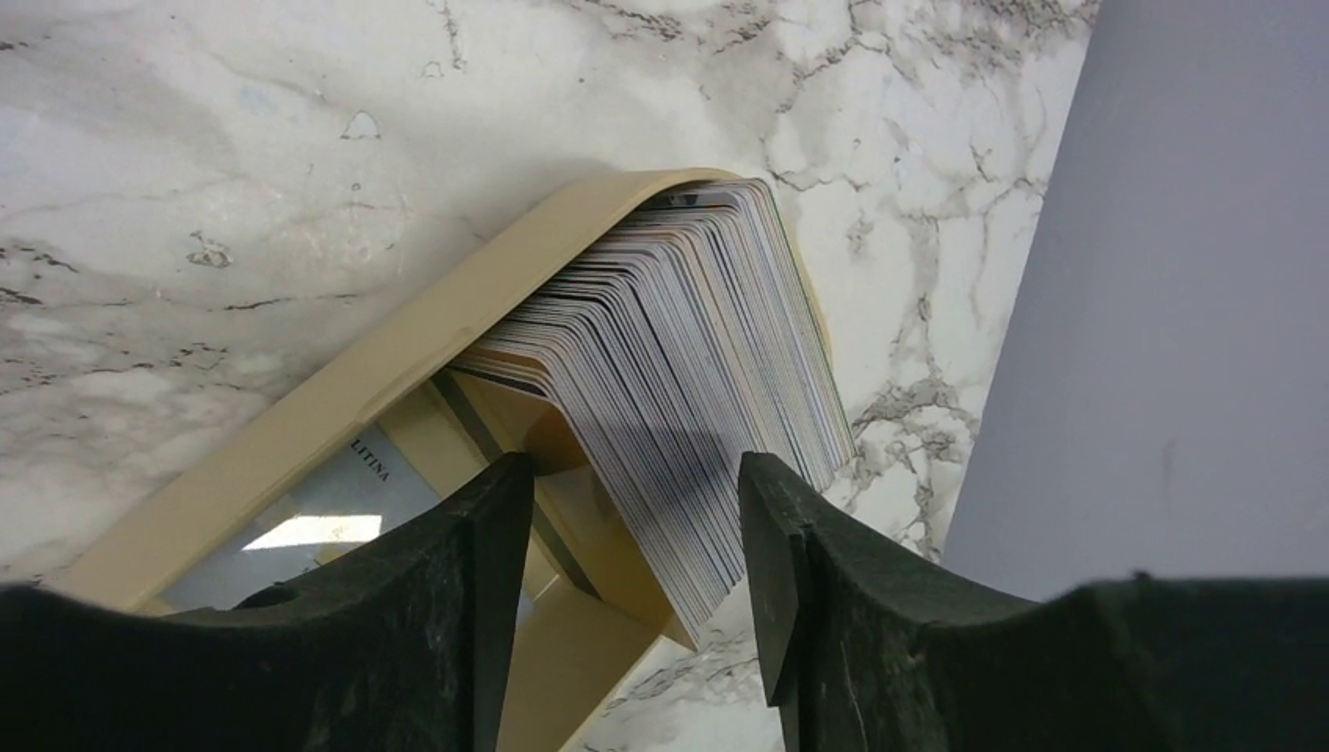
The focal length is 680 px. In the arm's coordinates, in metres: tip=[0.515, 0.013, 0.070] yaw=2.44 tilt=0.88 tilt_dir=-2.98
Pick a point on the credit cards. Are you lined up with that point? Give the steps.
Credit cards: pixel (690, 376)
Going straight down, the gripper lands at: (638, 464)
Offset right in the image: about 0.009 m
Offset up in the image: about 0.019 m
Image right, in the arm's axes = (cos(yaw), sin(yaw)) = (cos(2.44), sin(2.44)) = (-0.764, 0.645)
Image up, in the arm's axes = (-sin(yaw), cos(yaw)) = (-0.645, -0.764)
Move = offset right * image right + offset up * image up = 0.009 * (-0.764, 0.645) + 0.019 * (-0.645, -0.764) = (-0.019, -0.009) m
Goal = tip + move = (0.515, 0.013) + (-0.019, -0.009) = (0.496, 0.004) m
Distance to move = sqrt((-0.019)^2 + (-0.009)^2) = 0.021 m
Lined up (within 0.02 m)? 0.021 >= 0.02, so no
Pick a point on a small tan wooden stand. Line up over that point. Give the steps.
Small tan wooden stand: pixel (314, 415)
Going straight down, the gripper lands at: (638, 464)
Offset right in the image: about -0.059 m
Offset up in the image: about 0.017 m
Image right, in the arm's axes = (cos(yaw), sin(yaw)) = (cos(2.44), sin(2.44)) = (-0.764, 0.645)
Image up, in the arm's axes = (-sin(yaw), cos(yaw)) = (-0.645, -0.764)
Move = offset right * image right + offset up * image up = -0.059 * (-0.764, 0.645) + 0.017 * (-0.645, -0.764) = (0.034, -0.051) m
Goal = tip + move = (0.515, 0.013) + (0.034, -0.051) = (0.549, -0.038) m
Distance to move = sqrt(0.034^2 + (-0.051)^2) = 0.061 m
Lined up already (within 0.02 m)? 0.061 >= 0.02, so no
